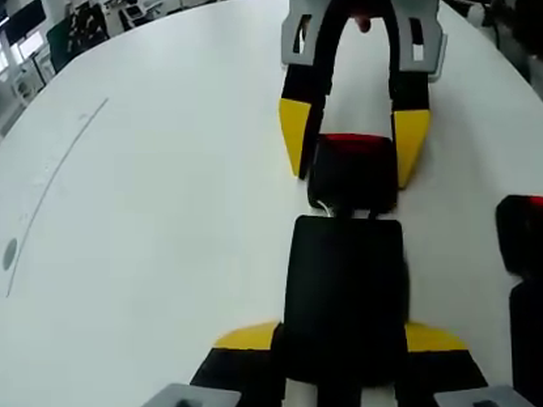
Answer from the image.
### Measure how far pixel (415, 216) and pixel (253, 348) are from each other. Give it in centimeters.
12.1

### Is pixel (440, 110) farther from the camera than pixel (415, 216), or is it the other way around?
pixel (440, 110)

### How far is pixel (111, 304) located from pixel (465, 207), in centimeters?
24.6

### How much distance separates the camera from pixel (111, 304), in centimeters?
16.1

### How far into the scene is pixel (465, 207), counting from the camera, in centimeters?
14.5

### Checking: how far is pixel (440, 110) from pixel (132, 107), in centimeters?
34.1

